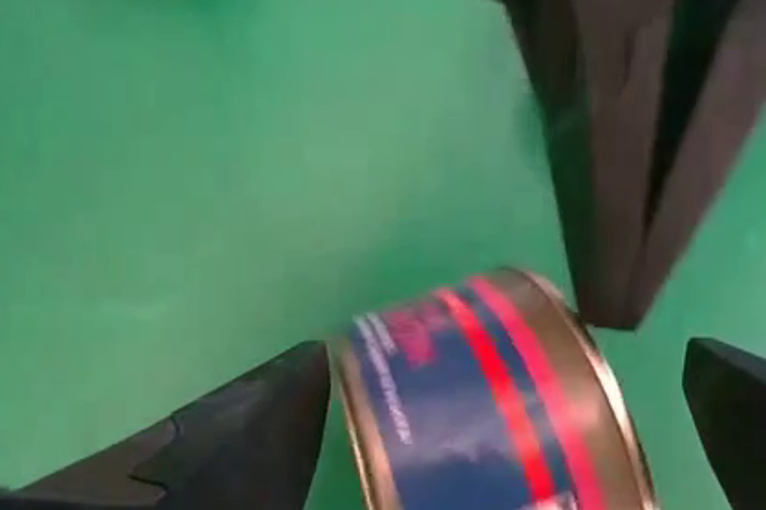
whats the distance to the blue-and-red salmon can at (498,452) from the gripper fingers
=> Roughly 0.9 in.
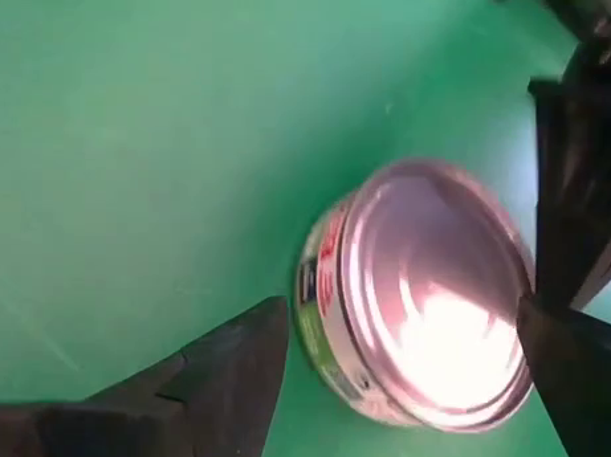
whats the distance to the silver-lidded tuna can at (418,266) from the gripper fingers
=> Roughly 1.0 in.
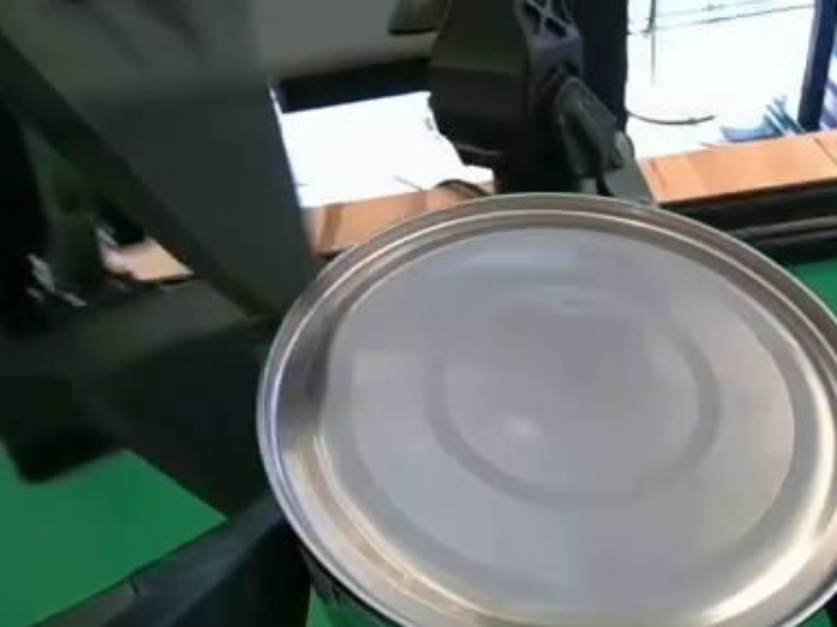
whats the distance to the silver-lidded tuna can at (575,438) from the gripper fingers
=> Roughly 1.0 in.
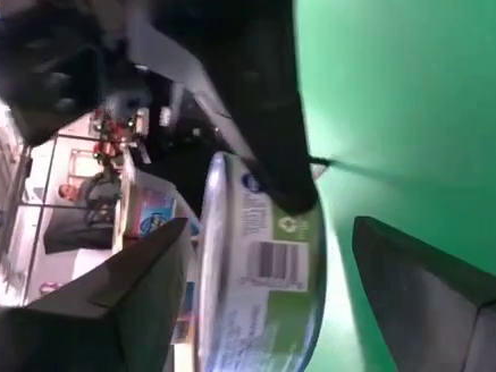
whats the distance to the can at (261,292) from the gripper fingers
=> Roughly 0.7 in.
